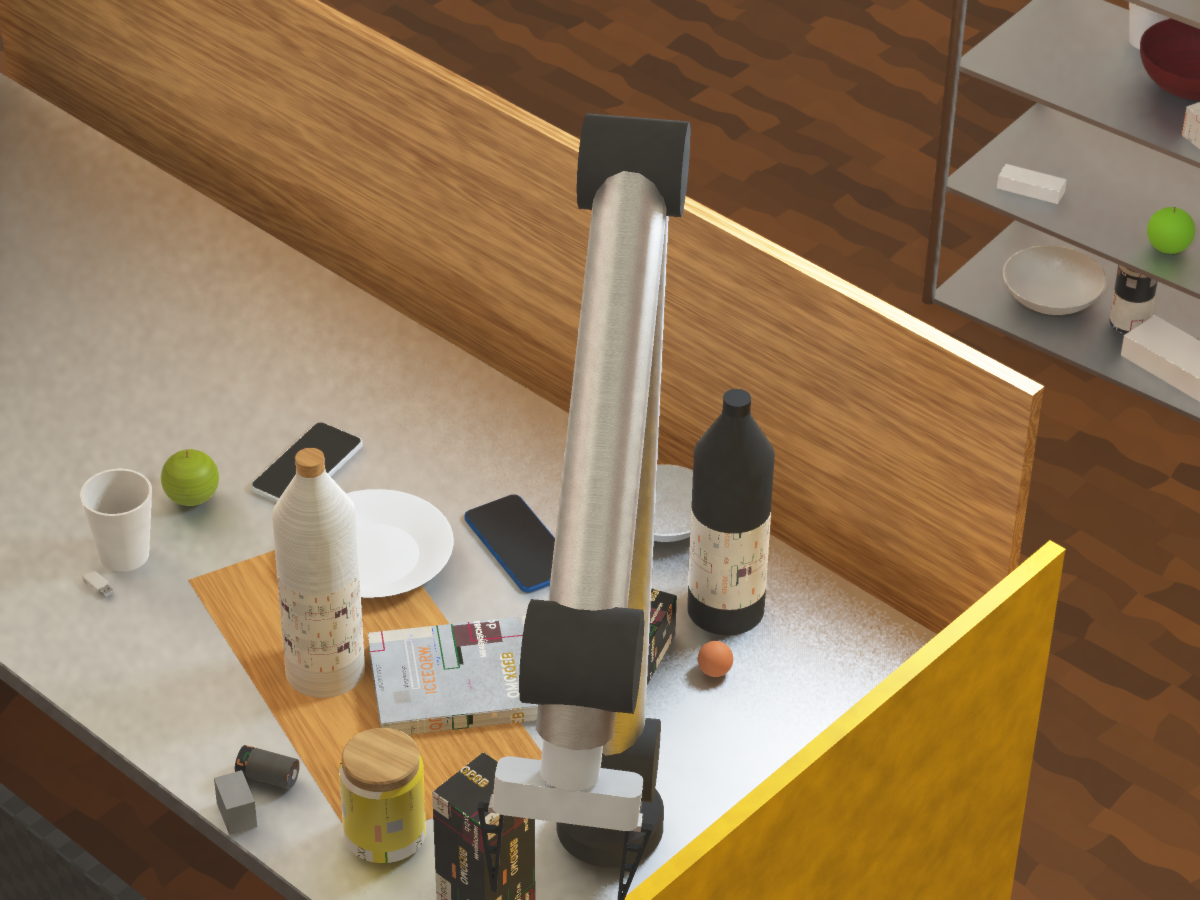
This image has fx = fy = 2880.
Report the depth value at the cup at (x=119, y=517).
324 centimeters.
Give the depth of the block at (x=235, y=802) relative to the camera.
299 centimeters.
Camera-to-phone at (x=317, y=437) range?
348 centimeters.
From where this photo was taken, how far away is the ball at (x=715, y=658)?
317 centimeters.
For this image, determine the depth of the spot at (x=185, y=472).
336 centimeters.
